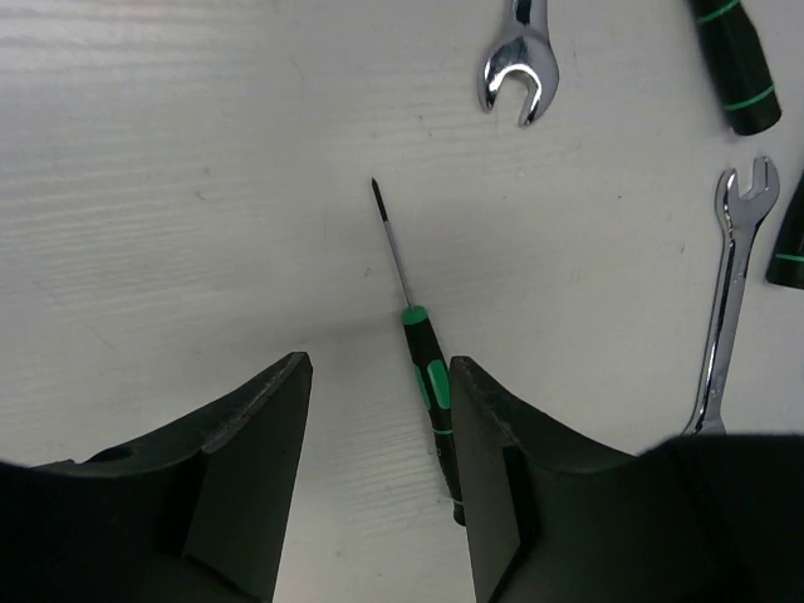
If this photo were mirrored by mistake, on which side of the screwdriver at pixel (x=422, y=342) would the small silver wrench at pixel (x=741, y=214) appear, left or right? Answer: Left.
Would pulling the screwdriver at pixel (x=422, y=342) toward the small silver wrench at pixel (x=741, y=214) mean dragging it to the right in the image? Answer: Yes.
